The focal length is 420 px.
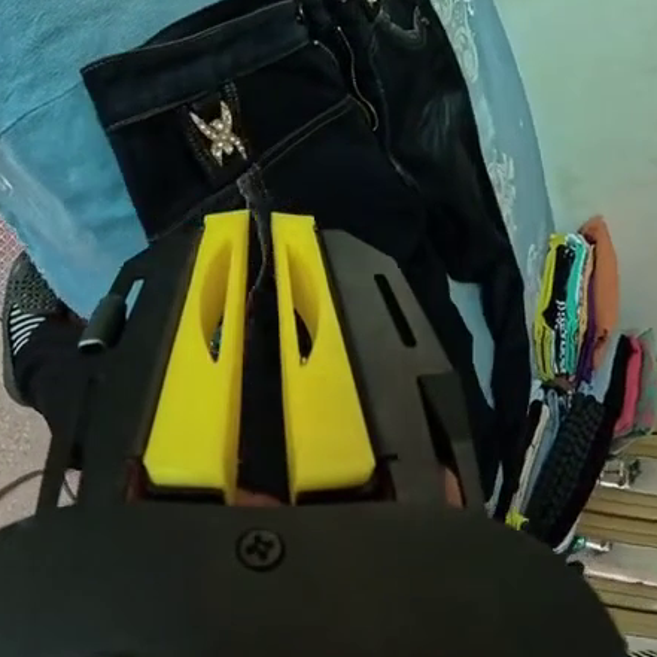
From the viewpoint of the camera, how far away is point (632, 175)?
114.9cm

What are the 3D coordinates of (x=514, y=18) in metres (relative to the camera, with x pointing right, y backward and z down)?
(0.552, -0.887, -0.796)

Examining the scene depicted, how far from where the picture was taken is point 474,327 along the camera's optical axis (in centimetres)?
82.7

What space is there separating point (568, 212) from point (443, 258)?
3.617 feet

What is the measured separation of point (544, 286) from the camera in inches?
53.34

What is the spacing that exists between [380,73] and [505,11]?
81.1 cm

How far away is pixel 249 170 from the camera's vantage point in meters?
0.322

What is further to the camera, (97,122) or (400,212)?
(400,212)

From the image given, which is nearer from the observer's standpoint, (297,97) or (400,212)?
(297,97)

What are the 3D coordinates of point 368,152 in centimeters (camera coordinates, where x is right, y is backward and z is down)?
(4.6, -41.5, -18.1)

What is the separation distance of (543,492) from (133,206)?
1244 mm

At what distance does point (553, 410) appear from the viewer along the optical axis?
1.211 m

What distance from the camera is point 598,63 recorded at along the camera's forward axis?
89.0 cm

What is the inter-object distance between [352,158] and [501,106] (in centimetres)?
72.3

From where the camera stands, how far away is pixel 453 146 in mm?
630

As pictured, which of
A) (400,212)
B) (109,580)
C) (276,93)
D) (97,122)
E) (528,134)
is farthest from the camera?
(528,134)

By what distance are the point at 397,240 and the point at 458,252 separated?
23.3 cm

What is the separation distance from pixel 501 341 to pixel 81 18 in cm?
98.4

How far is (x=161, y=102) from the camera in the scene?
251 millimetres

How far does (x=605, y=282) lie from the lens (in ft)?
4.221

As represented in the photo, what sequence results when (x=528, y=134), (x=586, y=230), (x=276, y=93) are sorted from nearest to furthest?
(x=276, y=93)
(x=528, y=134)
(x=586, y=230)

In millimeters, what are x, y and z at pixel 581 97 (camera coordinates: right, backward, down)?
(783, -1007, -622)

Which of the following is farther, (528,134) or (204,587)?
(528,134)
